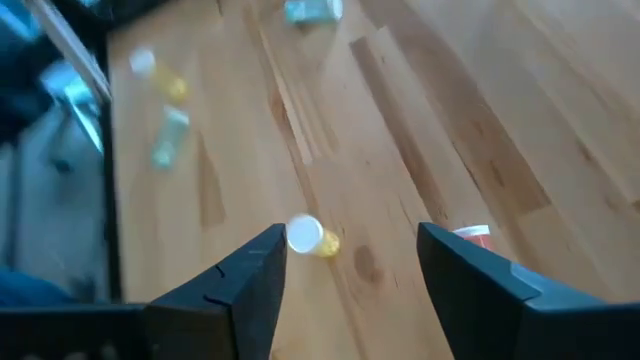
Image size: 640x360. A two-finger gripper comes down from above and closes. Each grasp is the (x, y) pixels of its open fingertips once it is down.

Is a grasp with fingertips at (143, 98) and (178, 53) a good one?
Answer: Yes

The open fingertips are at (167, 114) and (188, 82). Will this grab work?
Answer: No

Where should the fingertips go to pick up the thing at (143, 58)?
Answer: [[143, 89], [168, 57]]

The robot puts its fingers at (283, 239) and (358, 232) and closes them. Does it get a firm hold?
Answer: Yes

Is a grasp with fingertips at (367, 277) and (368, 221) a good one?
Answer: No

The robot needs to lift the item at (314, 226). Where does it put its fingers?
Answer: [[297, 207], [338, 275]]

